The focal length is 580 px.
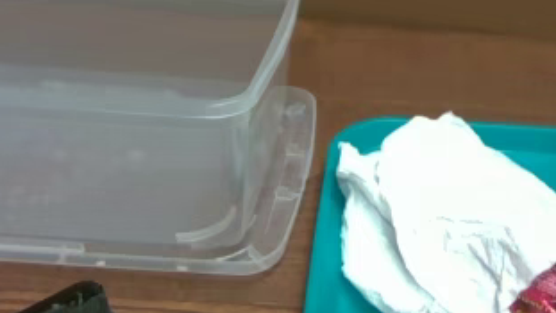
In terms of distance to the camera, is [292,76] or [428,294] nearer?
[428,294]

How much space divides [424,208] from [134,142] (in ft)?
0.50

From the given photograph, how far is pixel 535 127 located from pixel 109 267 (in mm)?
293

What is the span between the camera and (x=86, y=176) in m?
0.31

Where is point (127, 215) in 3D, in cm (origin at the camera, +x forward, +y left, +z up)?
(33.0, 7.6, -3.0)

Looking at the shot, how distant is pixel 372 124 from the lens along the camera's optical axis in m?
0.41

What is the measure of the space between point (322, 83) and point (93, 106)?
0.812 feet

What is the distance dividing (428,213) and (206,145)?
0.400ft

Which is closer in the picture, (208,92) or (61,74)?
(208,92)

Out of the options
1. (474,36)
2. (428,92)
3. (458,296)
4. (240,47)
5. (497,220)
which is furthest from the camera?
(474,36)

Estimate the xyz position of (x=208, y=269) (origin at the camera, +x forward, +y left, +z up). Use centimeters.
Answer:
(32.6, 3.5, -5.9)

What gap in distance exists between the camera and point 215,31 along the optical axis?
0.43 meters

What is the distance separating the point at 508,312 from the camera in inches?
10.70

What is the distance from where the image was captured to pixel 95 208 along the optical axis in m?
0.33

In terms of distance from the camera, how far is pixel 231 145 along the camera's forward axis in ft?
0.92

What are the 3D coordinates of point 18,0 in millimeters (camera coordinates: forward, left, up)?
(450, 182, 113)

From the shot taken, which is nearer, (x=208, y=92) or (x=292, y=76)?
(x=208, y=92)

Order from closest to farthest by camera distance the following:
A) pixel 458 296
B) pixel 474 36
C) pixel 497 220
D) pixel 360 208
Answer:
pixel 458 296 < pixel 497 220 < pixel 360 208 < pixel 474 36

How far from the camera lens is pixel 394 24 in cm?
59.2

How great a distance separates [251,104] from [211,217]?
0.08 meters

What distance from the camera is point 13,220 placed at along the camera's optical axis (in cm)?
34.1

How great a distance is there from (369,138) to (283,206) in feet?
0.28

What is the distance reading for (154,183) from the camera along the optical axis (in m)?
0.31
